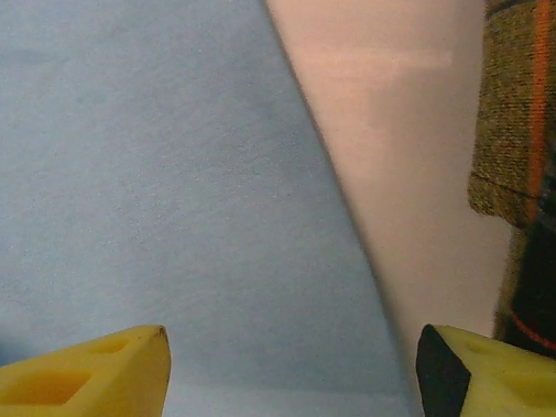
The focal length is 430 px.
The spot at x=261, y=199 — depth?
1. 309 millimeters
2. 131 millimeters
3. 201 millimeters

2

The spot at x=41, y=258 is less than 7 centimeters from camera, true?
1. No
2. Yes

1

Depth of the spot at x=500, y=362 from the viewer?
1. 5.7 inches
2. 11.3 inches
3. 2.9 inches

3

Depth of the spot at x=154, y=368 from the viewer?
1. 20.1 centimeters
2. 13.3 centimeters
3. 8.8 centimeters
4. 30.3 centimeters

3

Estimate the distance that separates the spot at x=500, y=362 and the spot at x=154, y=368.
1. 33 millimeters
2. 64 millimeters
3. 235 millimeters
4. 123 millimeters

2

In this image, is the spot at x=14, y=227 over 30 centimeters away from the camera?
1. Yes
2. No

2

